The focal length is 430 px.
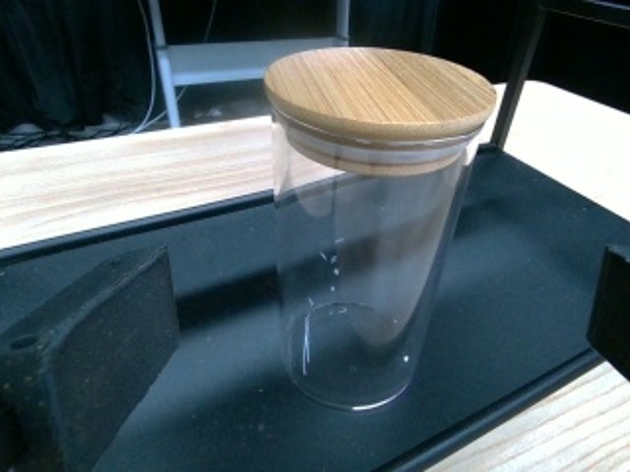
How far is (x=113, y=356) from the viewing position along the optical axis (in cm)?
7.2

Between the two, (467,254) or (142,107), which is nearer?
(467,254)

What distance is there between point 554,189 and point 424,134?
0.914ft

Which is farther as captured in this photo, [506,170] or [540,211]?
[506,170]

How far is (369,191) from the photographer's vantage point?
0.116m

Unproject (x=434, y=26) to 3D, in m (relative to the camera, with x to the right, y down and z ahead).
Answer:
(0.562, -0.988, 1.968)

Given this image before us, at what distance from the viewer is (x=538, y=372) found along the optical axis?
0.196 m

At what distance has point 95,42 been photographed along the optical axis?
1.685 m

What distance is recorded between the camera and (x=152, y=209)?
313mm

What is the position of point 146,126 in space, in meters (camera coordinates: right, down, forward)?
(-0.703, -0.459, 1.819)

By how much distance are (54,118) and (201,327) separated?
1909mm

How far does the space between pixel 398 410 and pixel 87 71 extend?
194.7 centimetres

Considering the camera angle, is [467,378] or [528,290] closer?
[467,378]

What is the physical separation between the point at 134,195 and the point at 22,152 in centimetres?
13.3

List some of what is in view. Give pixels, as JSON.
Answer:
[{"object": "glass jar", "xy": [369, 256]}]

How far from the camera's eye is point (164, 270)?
3.55 inches

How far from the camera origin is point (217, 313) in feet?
0.713

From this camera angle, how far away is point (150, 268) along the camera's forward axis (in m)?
0.084
